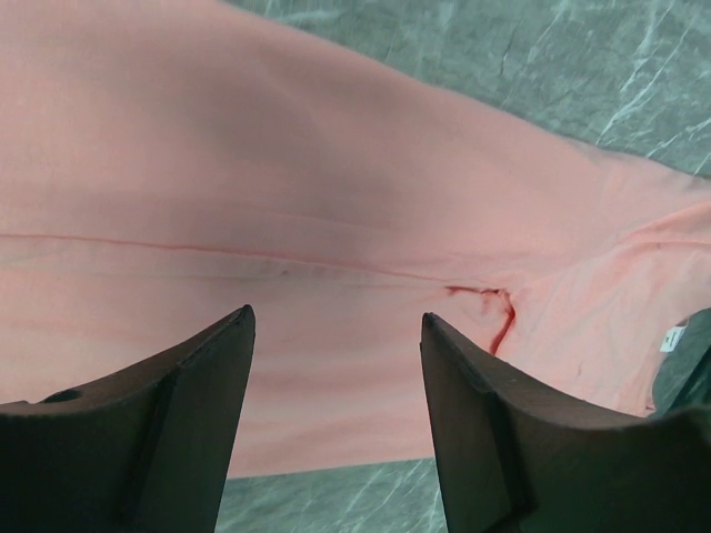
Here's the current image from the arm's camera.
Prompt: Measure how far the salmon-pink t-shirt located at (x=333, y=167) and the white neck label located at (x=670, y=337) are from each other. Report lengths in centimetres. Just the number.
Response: 37.7

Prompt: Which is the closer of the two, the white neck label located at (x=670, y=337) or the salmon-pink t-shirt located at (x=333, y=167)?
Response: salmon-pink t-shirt

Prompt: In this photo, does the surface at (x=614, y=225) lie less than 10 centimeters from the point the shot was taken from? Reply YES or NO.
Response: NO

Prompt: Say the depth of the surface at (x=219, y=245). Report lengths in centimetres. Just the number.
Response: 18.1

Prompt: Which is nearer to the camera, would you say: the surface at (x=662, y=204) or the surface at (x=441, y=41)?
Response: surface at (x=441, y=41)

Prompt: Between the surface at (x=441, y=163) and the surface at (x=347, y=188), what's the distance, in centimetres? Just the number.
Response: 5.0

